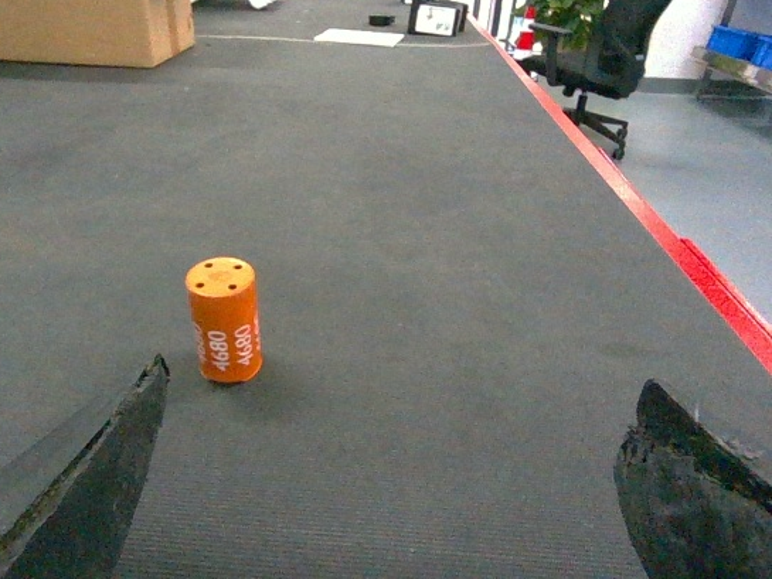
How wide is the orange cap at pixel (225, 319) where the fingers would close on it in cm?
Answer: 4.2
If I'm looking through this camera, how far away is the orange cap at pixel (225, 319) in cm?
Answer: 36.5
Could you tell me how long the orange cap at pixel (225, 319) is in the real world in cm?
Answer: 8.7
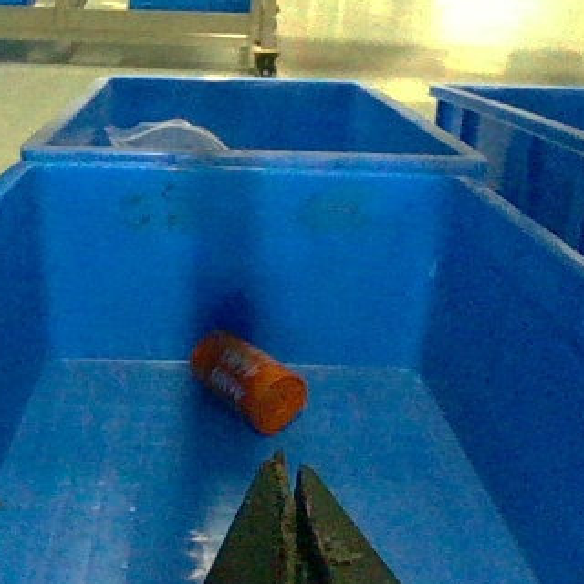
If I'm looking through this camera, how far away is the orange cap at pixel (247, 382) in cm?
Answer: 49.6
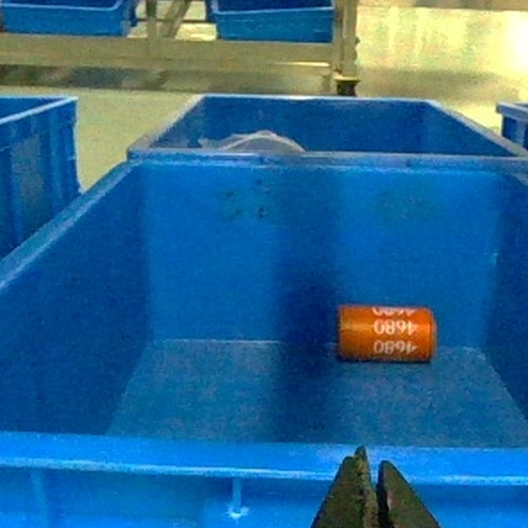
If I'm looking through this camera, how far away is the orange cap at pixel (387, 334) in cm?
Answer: 58.1
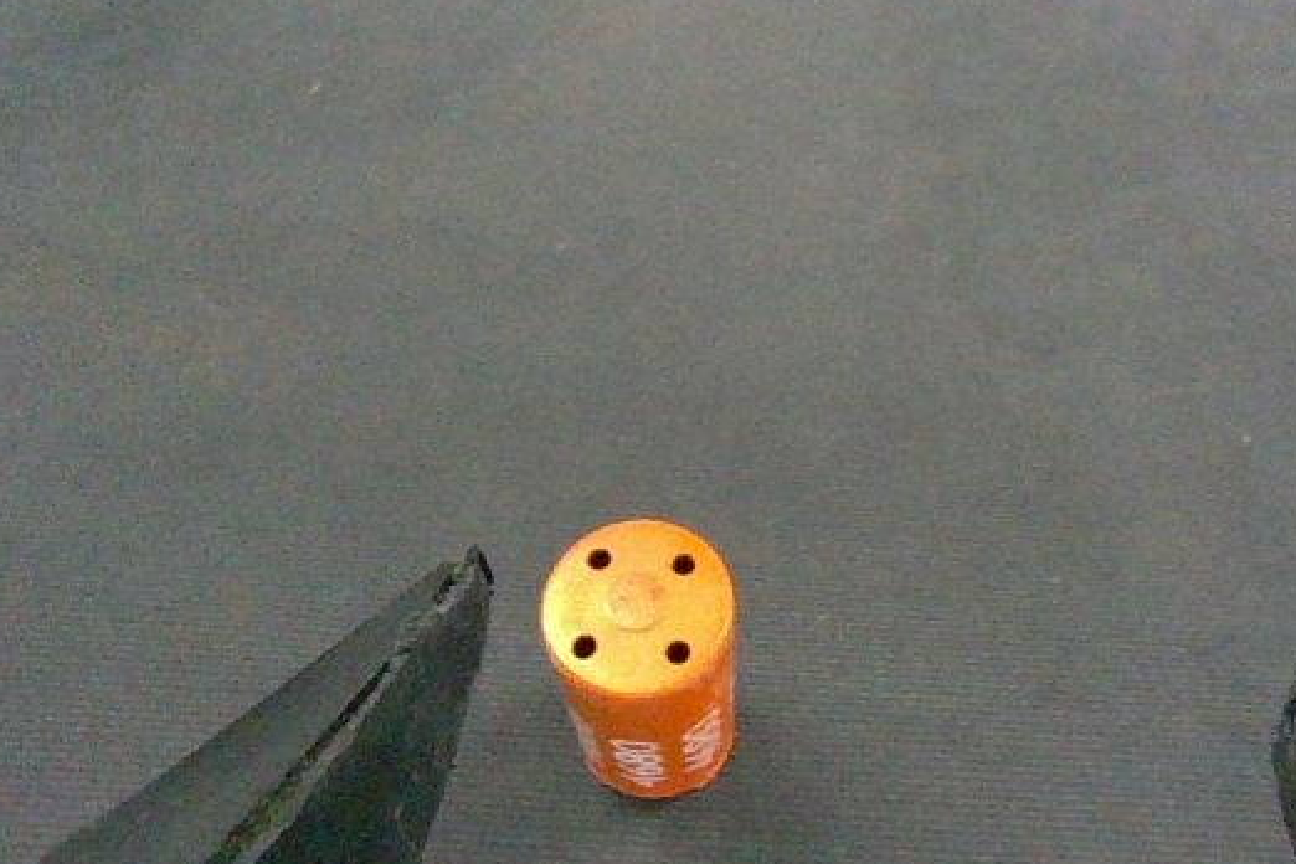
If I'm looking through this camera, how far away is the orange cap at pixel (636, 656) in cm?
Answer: 22.2
